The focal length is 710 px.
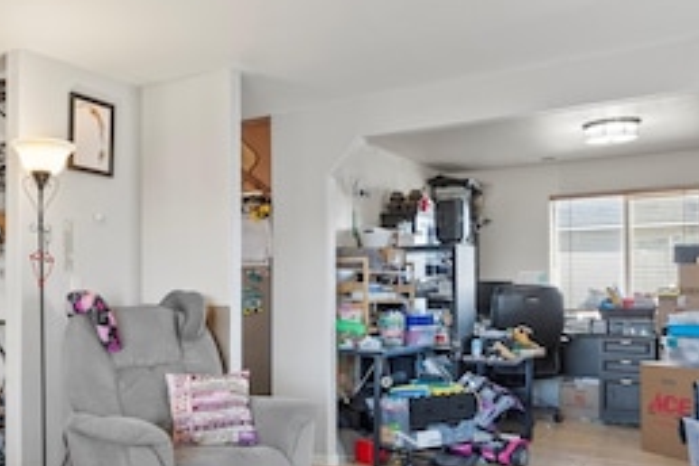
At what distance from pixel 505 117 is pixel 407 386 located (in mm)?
1824

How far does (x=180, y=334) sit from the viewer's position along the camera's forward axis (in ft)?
11.8

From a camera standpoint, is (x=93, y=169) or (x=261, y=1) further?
(x=93, y=169)

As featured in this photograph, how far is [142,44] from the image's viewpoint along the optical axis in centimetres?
351

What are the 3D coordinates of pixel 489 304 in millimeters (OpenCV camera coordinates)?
(1214, 712, 7392)

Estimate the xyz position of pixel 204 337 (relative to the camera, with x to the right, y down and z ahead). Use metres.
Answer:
(-0.77, 0.55, 3.67)

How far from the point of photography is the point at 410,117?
4.75 m

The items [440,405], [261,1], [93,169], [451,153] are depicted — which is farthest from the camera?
[451,153]

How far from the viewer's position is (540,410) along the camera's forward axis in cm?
701

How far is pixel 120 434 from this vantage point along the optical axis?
105 inches

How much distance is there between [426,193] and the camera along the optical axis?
669 centimetres

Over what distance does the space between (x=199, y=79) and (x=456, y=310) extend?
3.44 m

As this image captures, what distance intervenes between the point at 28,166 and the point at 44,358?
99 cm

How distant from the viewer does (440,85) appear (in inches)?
185

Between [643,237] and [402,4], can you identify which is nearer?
[402,4]

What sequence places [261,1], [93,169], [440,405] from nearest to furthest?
[261,1], [93,169], [440,405]

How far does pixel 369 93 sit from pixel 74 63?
1935 mm

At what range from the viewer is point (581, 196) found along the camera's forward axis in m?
7.49

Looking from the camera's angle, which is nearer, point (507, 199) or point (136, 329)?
point (136, 329)

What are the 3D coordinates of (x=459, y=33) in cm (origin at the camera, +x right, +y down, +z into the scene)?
(47, -96, 383)

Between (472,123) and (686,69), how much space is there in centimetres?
104

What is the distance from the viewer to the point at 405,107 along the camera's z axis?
4771 millimetres

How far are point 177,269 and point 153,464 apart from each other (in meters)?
1.61
